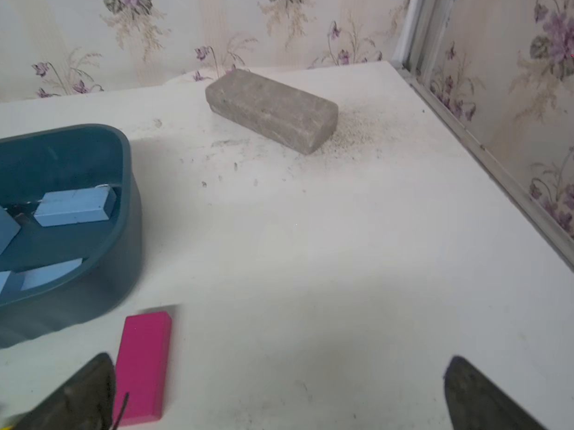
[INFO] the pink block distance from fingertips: 148 millimeters
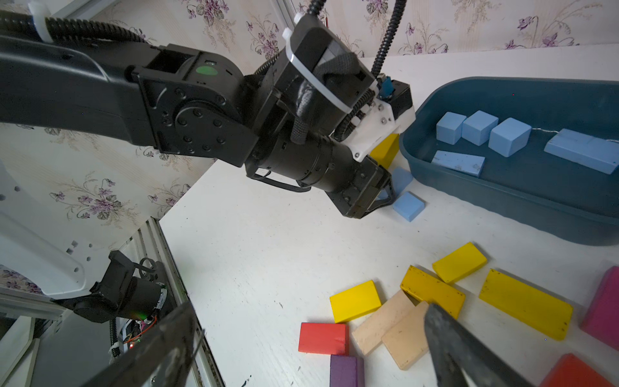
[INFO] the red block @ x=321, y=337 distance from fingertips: 201 millimeters
